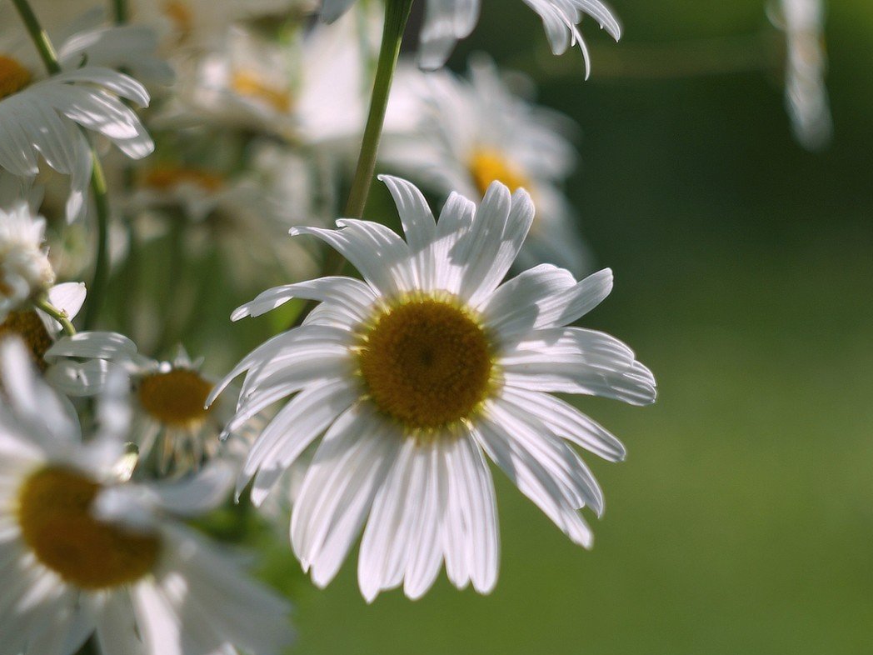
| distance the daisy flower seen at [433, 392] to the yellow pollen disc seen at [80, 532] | 5.9 centimeters |
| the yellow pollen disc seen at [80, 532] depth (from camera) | 19.0 centimeters |
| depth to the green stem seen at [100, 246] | 21.6 centimeters |
